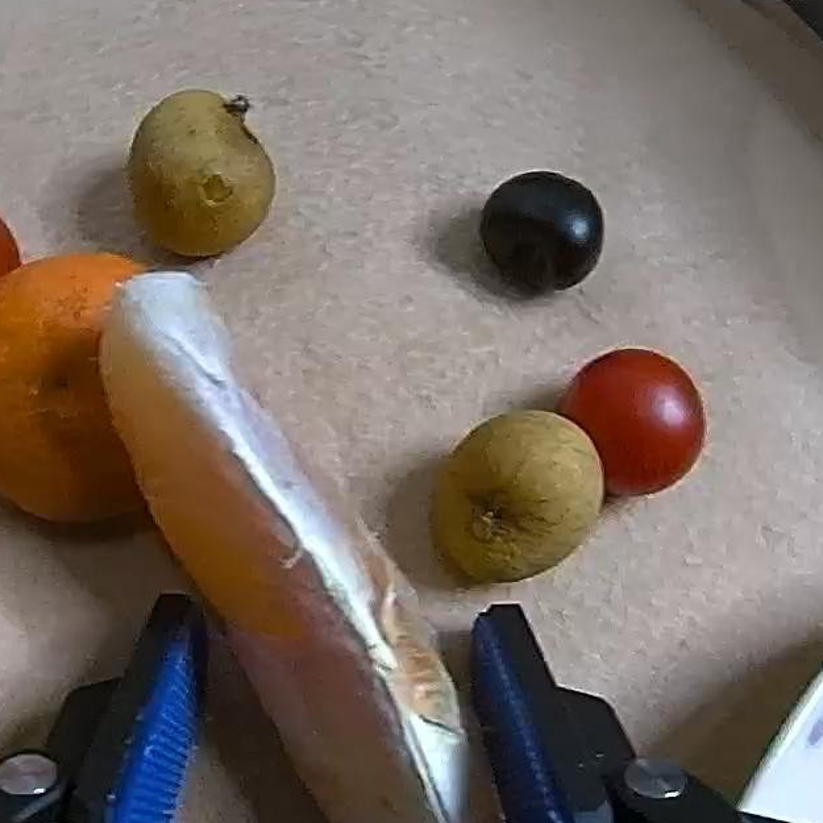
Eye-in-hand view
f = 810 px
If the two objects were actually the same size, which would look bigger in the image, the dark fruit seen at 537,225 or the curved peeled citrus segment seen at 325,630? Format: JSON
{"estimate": "the curved peeled citrus segment"}
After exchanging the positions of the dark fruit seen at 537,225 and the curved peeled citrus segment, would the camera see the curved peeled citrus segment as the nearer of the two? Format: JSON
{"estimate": "no"}
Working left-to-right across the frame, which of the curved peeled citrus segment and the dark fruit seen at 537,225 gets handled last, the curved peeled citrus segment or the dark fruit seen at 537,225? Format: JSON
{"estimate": "the dark fruit"}
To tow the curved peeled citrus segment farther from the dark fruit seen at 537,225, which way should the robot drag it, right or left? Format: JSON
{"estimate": "left"}
